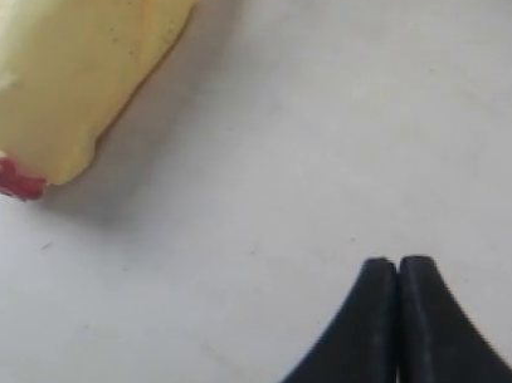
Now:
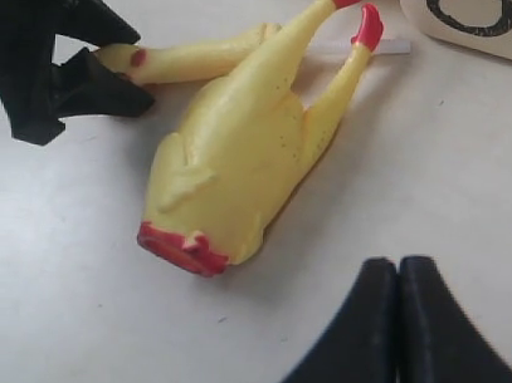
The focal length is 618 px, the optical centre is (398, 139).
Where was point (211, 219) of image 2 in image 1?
[17, 134]
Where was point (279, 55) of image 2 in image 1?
out of view
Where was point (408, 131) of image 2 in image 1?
[278, 22]
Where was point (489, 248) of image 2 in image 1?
[367, 164]
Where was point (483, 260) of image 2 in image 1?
[359, 178]
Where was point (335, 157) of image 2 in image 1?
[187, 51]
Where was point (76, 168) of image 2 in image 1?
out of view
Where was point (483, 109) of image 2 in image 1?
[368, 1]
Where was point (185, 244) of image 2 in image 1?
out of view
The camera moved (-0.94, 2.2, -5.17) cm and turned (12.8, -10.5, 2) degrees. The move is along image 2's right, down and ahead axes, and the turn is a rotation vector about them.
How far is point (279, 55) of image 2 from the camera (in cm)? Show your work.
Same point in image 1: out of view, so can't triangulate
Estimated depth ~ 37.4 cm
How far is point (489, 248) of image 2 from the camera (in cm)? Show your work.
Same point in image 1: (367, 164)
Lens distortion: small
Without the rotation = (367, 164) rotated by (-12.8, 10.5, -2) degrees = (486, 306)
Disparity in y = 306 - 248 = 58 px
Pixels from centre = 306 - 139 = 167 px
Depth = (focal length * move down - pixels from centre * move ahead) / disparity = (618 * 2.2 - 167 * (-5.17)) / 58 = (1359.6 - (-863.39)) / 58 = 2222.99 / 58 = 38.3 cm
